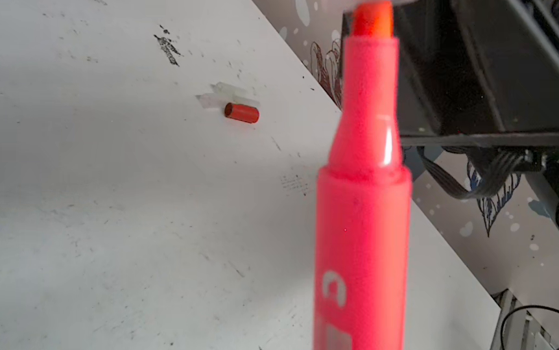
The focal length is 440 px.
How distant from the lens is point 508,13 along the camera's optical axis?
74 mm

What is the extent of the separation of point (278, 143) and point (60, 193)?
259mm

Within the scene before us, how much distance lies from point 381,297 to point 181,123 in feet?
1.339

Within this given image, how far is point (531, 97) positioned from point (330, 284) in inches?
2.47

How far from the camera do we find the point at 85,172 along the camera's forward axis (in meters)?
0.352

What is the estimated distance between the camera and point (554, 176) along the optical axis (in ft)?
0.661

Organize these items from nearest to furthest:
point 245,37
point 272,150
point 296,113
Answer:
point 272,150
point 296,113
point 245,37

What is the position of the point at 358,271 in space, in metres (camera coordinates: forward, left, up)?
(0.063, -0.012, -0.013)

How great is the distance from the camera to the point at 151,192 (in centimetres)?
37.7

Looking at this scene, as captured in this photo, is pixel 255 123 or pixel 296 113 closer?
pixel 255 123

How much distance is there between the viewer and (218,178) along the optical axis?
17.04 inches

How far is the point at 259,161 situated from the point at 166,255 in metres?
0.170

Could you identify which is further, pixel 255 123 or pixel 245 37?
pixel 245 37

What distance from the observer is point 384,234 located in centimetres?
6.3

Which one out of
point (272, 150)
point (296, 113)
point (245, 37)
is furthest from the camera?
point (245, 37)

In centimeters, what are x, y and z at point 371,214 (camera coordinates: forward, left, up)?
(6.2, -1.4, -0.5)

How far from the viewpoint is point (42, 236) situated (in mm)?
304

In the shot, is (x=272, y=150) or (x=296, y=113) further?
(x=296, y=113)

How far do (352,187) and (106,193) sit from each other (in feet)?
1.042

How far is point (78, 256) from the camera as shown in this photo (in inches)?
12.14

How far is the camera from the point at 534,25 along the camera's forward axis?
0.251ft

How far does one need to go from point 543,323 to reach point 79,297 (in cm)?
65.4

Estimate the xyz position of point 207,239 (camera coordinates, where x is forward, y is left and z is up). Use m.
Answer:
(0.379, 0.055, -0.046)
